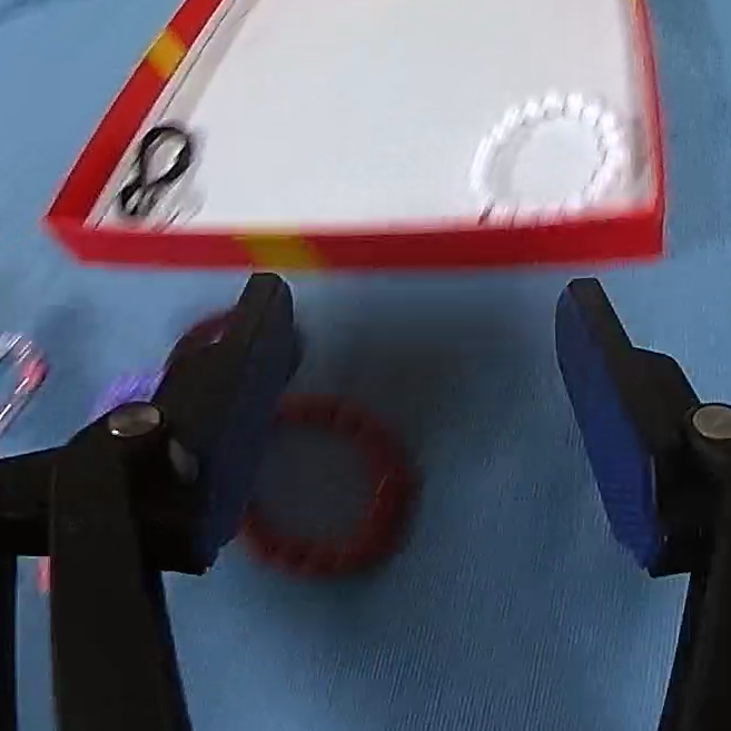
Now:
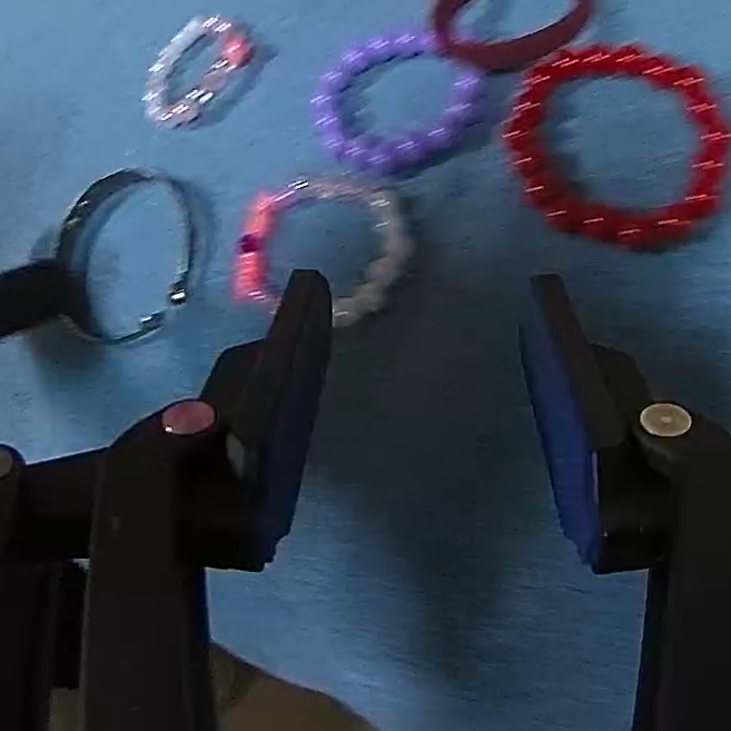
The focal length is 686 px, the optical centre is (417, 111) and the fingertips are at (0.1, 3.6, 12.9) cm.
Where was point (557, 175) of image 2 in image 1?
[262, 514]
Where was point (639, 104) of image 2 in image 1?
[331, 453]
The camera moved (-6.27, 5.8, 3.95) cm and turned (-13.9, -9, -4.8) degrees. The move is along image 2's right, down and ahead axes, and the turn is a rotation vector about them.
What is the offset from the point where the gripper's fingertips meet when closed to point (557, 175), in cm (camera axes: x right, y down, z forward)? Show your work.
Match in image 1: (262, 514)
Lens distortion: too large to triangulate
Depth ~ 17.7 cm
Right of the camera = (x - centre x) * depth / focal length = (557 - 417) * 17.7 / 686 = 3.6 cm
Down from the camera = (y - centre y) * depth / focal length = (175 - 111) * 17.7 / 686 = 1.7 cm
From the fingertips = (right, down, depth) - fingertips = (3.6, 1.7, 17.7) - (0.1, 3.6, 12.9) = (3.5, -1.9, 4.8) cm
Would the fingertips close on that exact spot? no
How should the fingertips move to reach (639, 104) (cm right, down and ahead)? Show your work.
Match in image 1: (331, 453)
Lens distortion: too large to triangulate
Depth ~ 18.3 cm
Right of the camera ~ 6.1 cm
Down from the camera ~ -0.2 cm
From the fingertips = (right, down, depth) - fingertips = (6.1, -0.2, 18.3) - (0.1, 3.6, 12.9) = (6.0, -3.8, 5.4) cm
Would the fingertips close on that exact spot? no
